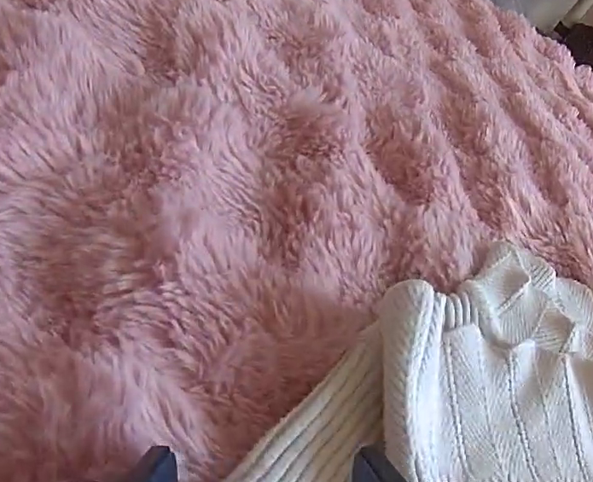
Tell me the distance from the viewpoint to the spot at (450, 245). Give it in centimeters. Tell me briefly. Somewhere near 29.1 cm.
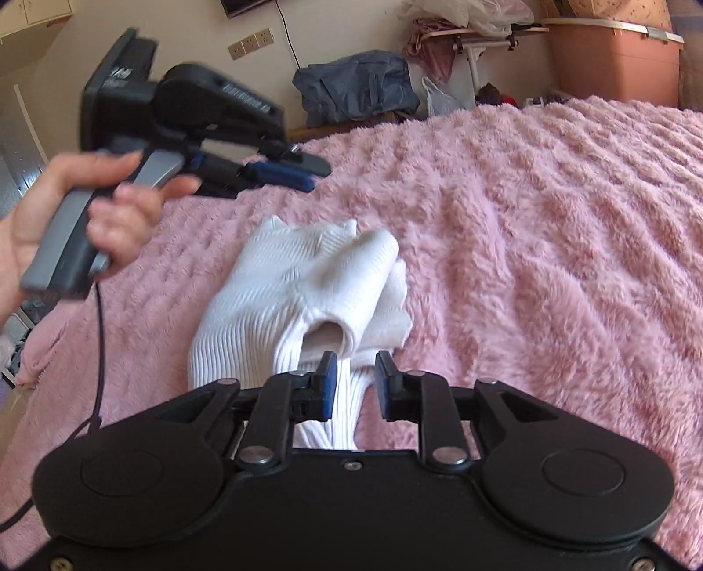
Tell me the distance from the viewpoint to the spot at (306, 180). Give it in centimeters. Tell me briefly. Somewhere near 21.4 cm.
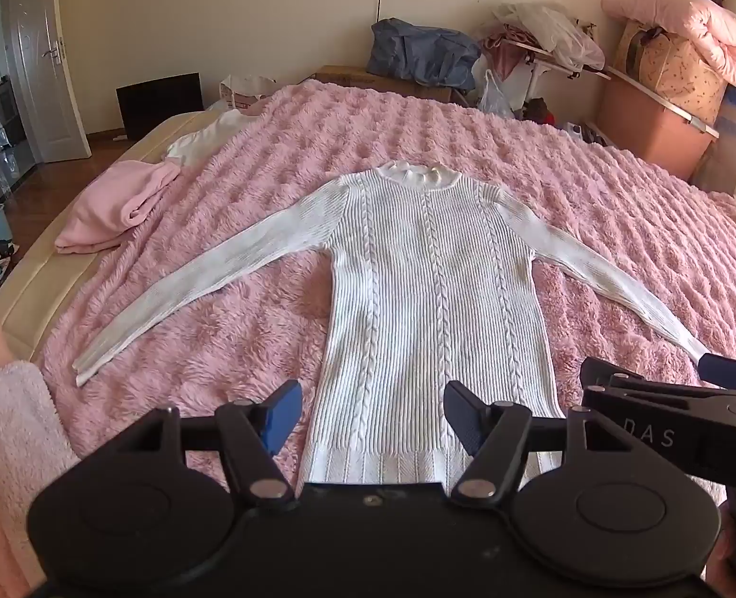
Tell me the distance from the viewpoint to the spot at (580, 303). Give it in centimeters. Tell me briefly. Somewhere near 47.6 cm.
